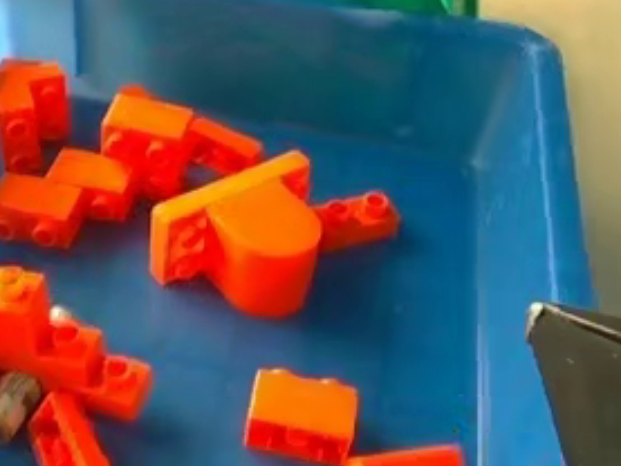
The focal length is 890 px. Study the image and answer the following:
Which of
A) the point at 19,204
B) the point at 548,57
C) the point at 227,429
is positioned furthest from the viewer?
the point at 548,57

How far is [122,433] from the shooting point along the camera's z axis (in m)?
0.247

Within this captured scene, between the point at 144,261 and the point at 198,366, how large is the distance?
4.8 centimetres

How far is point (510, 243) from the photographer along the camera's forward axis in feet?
0.958

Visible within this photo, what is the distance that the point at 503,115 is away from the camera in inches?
13.53

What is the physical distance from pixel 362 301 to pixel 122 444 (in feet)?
0.319

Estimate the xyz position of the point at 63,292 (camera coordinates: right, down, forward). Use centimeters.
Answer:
(-8.1, 1.9, 28.2)

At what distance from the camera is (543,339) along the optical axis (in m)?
0.102

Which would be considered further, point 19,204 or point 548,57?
point 548,57

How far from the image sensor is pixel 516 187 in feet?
0.995

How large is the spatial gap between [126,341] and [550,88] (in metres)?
0.164

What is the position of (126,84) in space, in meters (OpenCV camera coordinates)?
(-0.075, -0.061, 0.360)

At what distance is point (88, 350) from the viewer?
9.39 inches

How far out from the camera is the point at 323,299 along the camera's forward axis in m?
0.299

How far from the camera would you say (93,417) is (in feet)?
0.816

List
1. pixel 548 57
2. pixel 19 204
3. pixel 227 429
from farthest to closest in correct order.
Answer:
pixel 548 57, pixel 19 204, pixel 227 429

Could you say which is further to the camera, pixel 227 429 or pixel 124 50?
pixel 124 50

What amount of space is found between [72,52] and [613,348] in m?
0.306

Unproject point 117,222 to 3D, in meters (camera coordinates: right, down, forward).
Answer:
(-0.068, -0.004, 0.309)

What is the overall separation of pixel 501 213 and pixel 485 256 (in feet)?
0.052

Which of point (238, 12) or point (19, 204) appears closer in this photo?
point (19, 204)

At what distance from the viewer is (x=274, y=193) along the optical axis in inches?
11.40

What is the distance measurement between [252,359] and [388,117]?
12.9 centimetres
